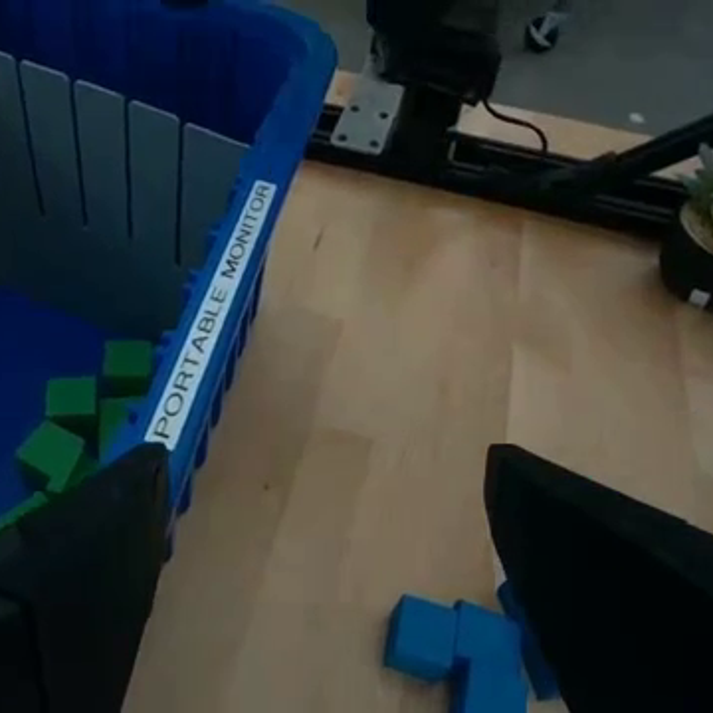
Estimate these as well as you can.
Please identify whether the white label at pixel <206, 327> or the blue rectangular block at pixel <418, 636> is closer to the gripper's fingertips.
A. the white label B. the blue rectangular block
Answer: A
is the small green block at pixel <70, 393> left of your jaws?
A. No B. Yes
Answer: B
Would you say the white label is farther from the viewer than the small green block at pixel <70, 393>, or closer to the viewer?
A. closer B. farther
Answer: A
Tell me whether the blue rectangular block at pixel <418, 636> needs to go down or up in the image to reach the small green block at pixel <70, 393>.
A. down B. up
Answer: B
